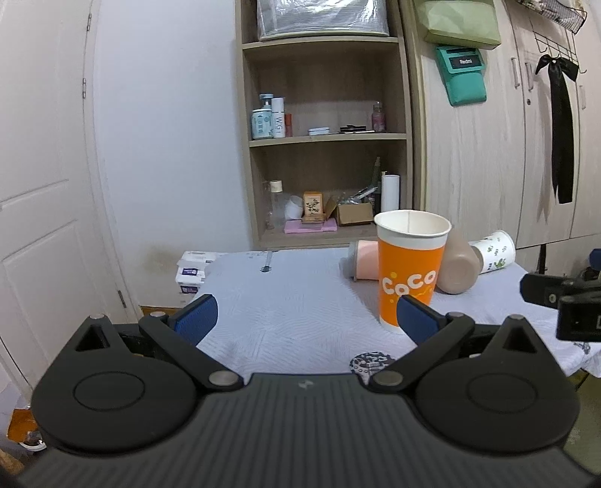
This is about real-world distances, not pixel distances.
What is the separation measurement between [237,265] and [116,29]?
1.43 metres

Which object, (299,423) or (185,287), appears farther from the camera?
(185,287)

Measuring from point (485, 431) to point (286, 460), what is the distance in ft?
0.13

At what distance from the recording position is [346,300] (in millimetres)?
396

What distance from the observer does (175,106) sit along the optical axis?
3.468 feet

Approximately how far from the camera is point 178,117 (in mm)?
1074

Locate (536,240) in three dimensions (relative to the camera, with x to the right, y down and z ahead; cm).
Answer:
(86.0, 3.0, 76.8)

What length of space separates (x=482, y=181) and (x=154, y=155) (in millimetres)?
1314

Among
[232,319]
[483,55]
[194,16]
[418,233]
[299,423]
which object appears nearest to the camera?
[299,423]

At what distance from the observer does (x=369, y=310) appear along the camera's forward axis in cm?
36.8

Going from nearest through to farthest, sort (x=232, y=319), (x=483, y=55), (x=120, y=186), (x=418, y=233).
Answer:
(x=418, y=233) → (x=232, y=319) → (x=483, y=55) → (x=120, y=186)

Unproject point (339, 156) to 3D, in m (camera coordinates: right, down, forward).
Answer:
(0.135, -0.293, 1.045)

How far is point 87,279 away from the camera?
1018mm

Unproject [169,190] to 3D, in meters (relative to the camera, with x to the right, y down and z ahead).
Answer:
(-0.620, -0.196, 1.182)

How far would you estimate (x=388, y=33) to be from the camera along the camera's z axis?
0.65m

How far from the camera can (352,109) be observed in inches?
38.81

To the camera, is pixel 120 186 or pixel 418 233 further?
pixel 120 186

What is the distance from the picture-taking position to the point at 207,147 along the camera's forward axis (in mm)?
1118

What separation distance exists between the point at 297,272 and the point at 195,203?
2.904ft

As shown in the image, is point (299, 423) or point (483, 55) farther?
point (483, 55)

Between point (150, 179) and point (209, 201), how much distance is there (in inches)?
12.70

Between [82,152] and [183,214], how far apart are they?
62.3 cm

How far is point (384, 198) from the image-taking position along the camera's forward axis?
0.88 m
